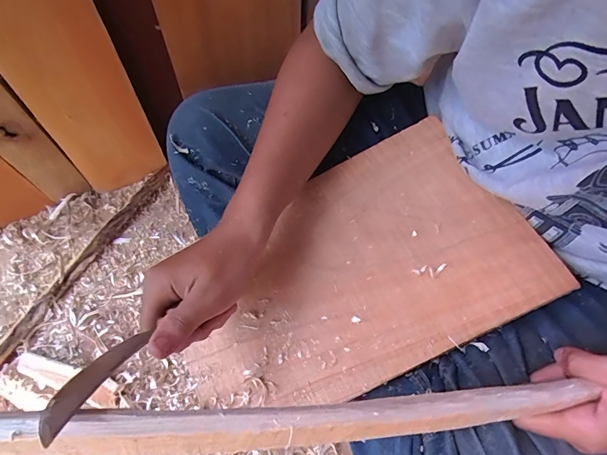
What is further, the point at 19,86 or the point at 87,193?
the point at 87,193

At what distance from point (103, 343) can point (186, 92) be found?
346mm

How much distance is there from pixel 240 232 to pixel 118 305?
0.319m

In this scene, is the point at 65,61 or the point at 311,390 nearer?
the point at 311,390

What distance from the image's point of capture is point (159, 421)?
18.7cm

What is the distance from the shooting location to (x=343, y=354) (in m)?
0.334

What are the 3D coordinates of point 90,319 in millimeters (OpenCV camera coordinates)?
(-286, 123, 502)

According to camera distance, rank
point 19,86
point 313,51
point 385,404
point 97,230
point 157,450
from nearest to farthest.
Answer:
point 385,404 → point 313,51 → point 19,86 → point 157,450 → point 97,230

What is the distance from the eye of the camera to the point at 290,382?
332 mm

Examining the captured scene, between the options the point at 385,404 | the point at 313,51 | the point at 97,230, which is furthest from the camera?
the point at 97,230

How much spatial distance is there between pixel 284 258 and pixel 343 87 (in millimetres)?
173

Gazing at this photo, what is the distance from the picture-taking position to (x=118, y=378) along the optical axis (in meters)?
0.471

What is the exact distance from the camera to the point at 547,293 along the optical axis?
32.7 cm

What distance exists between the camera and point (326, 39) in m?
0.330

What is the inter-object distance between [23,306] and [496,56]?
1.988 ft

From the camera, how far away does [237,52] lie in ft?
1.560

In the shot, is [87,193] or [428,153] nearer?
[428,153]

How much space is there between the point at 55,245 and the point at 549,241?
0.601 m

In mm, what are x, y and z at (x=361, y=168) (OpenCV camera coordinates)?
(58, -60, 404)

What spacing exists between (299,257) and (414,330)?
119 mm

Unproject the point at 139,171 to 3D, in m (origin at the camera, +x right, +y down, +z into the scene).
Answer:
(-0.258, -0.088, 0.592)

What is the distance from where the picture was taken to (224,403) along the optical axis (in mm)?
332

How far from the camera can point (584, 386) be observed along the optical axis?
0.276 m
